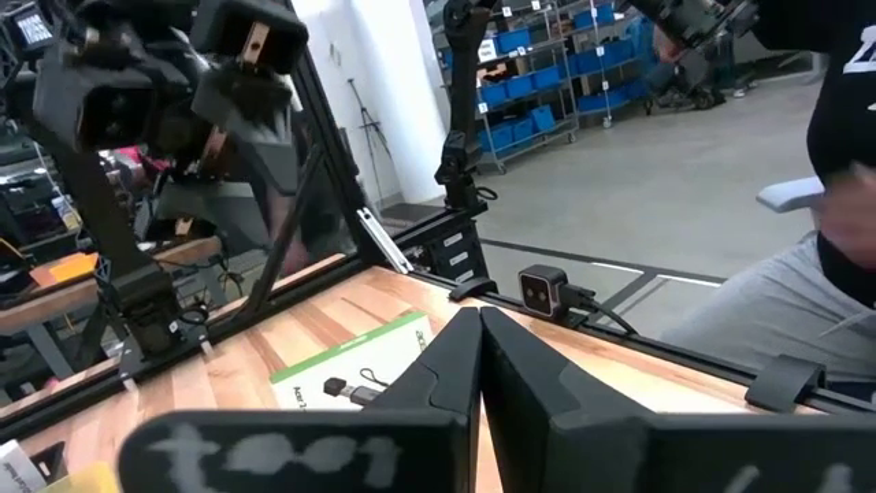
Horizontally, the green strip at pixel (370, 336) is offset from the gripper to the left.
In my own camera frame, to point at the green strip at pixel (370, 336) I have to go down.
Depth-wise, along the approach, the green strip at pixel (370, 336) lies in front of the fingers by 194 millimetres.
